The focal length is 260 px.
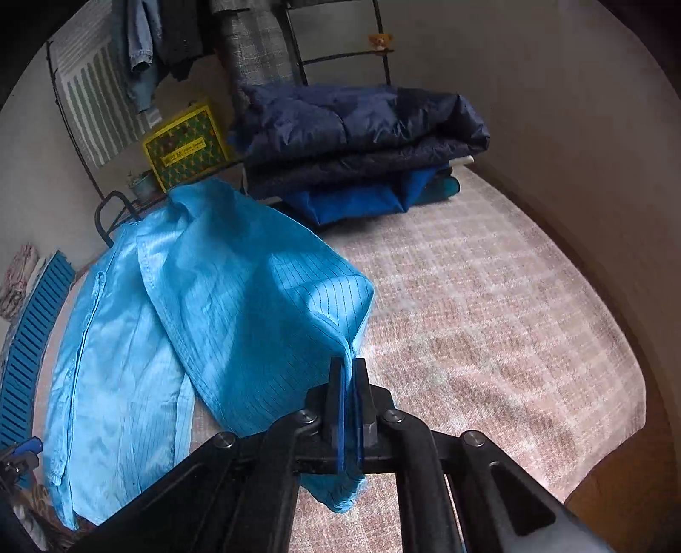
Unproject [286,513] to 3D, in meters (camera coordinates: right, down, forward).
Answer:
(-0.012, 0.047, 0.042)

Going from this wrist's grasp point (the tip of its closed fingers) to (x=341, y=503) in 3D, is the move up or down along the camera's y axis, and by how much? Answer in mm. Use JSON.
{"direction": "down", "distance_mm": 72}

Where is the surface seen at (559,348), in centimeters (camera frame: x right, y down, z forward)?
(21.4, 5.1, 19.1)

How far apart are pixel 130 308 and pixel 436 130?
0.482 metres

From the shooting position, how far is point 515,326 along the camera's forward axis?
218 mm

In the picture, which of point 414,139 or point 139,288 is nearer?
point 414,139

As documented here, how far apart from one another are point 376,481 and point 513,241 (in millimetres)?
316

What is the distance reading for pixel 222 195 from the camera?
1.201 feet

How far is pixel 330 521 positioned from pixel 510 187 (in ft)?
4.022

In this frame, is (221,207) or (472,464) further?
(221,207)

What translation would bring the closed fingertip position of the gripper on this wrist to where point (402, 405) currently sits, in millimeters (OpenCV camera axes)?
(47, 51, 67)

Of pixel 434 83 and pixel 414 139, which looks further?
pixel 434 83

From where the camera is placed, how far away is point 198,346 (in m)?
0.233

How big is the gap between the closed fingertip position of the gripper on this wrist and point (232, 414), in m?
0.122

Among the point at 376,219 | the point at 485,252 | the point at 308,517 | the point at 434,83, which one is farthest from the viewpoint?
the point at 434,83

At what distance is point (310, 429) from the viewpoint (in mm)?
73

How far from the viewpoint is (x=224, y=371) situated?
218mm

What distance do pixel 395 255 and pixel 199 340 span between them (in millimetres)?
234

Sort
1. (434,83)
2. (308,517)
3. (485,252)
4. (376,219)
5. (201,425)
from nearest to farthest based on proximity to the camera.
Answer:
1. (308,517)
2. (201,425)
3. (485,252)
4. (376,219)
5. (434,83)

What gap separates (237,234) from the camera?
0.318 metres

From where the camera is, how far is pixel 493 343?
0.213 meters

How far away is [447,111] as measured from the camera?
215 mm

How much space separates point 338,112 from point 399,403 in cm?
28.3

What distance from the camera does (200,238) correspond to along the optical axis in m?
0.337

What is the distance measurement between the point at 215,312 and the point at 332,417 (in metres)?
0.223

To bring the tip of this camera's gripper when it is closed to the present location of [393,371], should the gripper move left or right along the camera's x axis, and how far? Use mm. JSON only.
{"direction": "right", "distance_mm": 43}

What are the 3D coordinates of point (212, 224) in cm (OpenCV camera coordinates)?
(-19.3, -10.8, 35.1)
